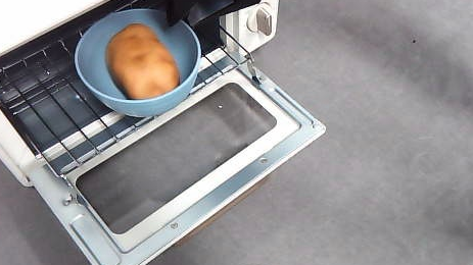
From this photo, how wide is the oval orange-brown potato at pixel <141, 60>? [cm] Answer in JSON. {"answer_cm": 5.8}
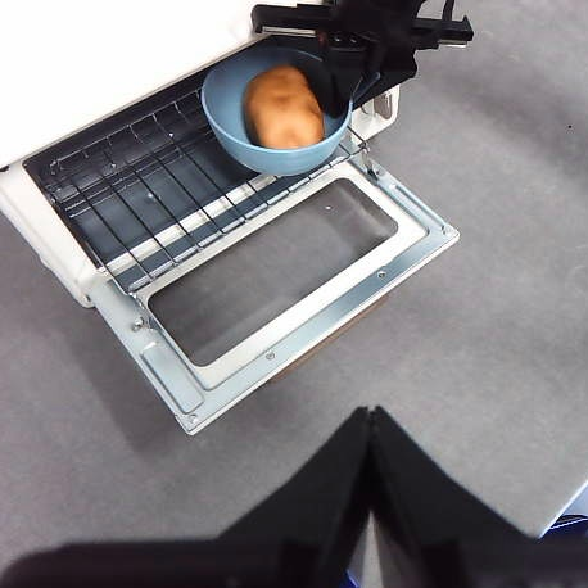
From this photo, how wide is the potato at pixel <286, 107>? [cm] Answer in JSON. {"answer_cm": 5.9}
